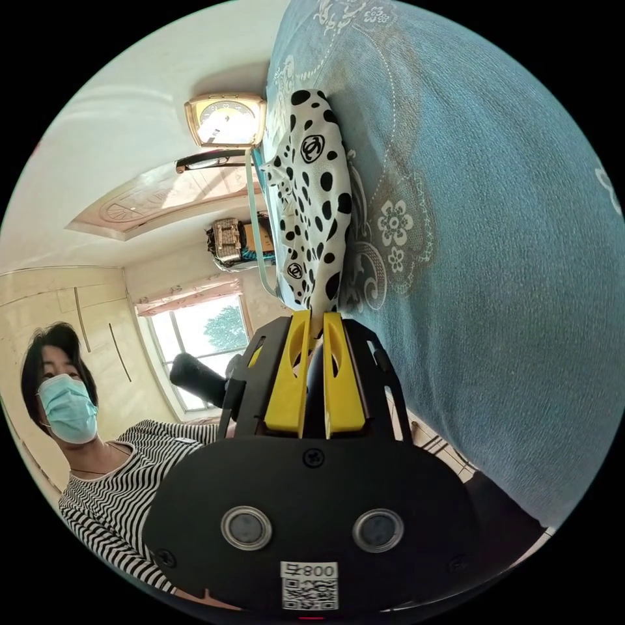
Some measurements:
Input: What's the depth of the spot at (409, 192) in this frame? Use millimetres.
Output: 84 mm
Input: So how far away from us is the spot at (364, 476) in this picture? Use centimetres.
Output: 3.9 cm
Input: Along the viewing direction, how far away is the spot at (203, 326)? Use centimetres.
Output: 307.5 cm
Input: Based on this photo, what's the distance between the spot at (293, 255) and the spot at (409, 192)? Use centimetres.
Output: 28.7 cm
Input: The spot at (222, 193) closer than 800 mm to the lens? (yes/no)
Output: no
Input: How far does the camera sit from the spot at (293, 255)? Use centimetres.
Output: 35.1 cm
